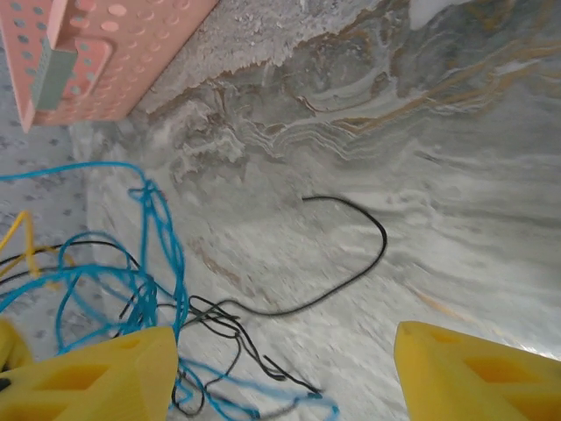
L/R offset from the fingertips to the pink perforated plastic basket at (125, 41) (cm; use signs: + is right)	-9.5
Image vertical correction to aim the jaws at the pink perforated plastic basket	up
